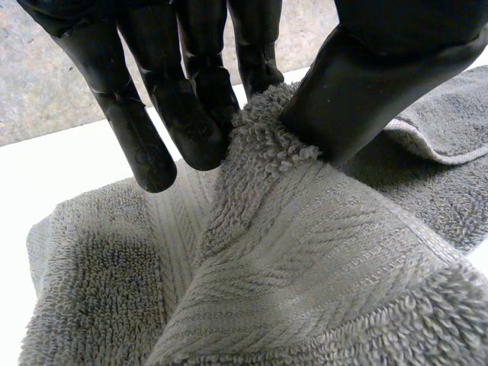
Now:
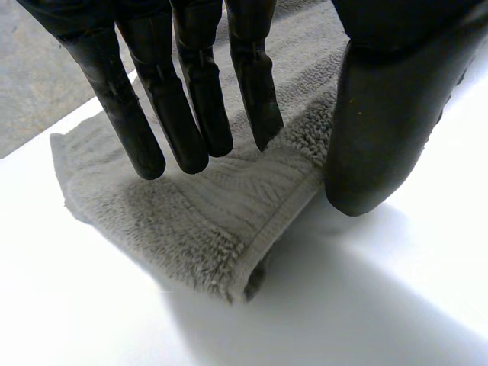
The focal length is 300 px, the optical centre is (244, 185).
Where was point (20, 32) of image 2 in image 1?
[35, 45]
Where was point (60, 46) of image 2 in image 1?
[70, 67]
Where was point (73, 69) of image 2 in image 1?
[77, 93]
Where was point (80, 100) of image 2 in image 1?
[71, 123]
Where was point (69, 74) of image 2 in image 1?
[70, 96]
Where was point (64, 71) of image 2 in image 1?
[65, 92]
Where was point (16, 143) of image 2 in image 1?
out of view
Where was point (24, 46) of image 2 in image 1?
[33, 58]
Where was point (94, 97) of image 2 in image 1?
[87, 124]
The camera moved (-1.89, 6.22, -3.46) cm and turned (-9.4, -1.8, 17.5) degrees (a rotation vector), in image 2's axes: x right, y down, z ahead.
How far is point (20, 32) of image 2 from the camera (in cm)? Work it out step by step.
In image 1: (35, 45)
Lens distortion: small
Without the rotation = (35, 45) rotated by (9.4, 1.8, -17.5) degrees = (-8, 60)
Disparity in x = -8 - 20 = -28 px
Pixels from centre = -8 - 244 = -252 px
Depth = (focal length * move right - pixels from centre * move ahead) / disparity = (300 * (-1.89) - (-252) * (-3.46)) / (-28) = (-567 - 871.92) / (-28) = -1438.92 / (-28) = 51.4 cm
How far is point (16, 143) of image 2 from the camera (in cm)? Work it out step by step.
In image 1: out of view, so can't triangulate
Estimated depth ≈ 55.1 cm
